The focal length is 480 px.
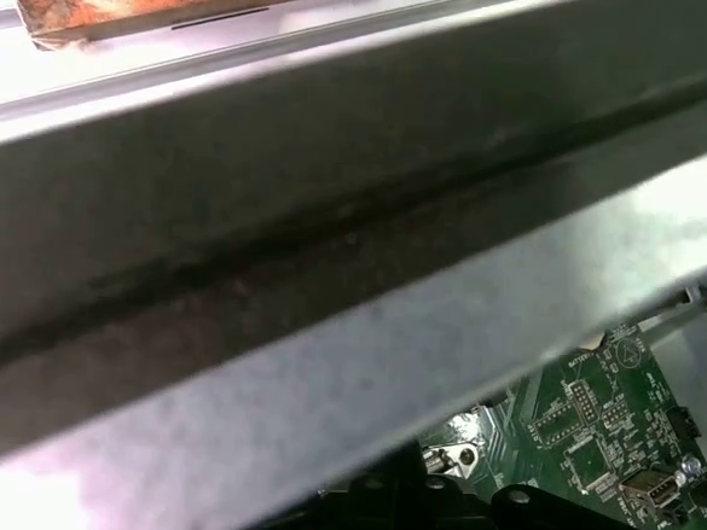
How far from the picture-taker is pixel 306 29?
22.1 centimetres

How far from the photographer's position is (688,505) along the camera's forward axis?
18.8cm

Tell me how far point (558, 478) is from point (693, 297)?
0.12 meters

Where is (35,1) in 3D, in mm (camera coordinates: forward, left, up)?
(187, 124, 103)

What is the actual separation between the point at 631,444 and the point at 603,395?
22mm

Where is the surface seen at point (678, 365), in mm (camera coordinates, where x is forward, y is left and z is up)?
(218, -151, -47)

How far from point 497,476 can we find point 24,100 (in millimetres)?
230

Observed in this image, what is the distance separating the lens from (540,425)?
18.1 cm

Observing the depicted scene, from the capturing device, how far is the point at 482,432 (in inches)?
6.91

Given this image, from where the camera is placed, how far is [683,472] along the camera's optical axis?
7.50 inches

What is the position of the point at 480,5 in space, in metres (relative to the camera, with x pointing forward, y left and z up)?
(0.245, -0.066, 0.135)

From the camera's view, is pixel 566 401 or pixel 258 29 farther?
pixel 258 29

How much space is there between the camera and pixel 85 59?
0.20 meters

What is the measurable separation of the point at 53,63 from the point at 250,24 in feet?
0.27

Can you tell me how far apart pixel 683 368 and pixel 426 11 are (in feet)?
0.70

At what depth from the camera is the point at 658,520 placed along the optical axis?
184 millimetres

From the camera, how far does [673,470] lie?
0.18m

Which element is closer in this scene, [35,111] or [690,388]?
[35,111]

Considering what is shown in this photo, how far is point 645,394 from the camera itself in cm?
19.5

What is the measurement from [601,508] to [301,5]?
249 mm
